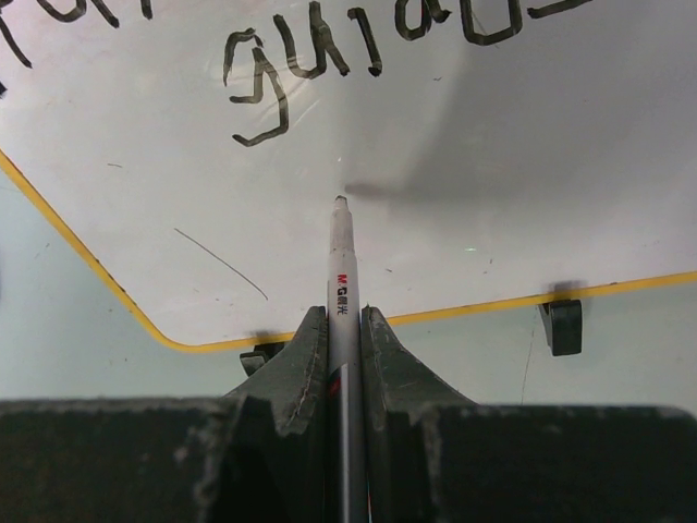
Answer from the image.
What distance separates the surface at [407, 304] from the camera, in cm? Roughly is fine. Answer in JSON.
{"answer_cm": 22}
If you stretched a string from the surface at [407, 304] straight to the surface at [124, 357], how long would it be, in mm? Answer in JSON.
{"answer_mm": 184}
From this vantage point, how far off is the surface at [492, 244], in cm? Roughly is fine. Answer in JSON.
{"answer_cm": 20}
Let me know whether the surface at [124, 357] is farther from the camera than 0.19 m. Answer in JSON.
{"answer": true}
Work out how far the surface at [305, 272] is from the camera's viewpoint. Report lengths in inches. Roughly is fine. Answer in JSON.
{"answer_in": 8}
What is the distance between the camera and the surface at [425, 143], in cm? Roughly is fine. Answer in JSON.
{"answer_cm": 16}
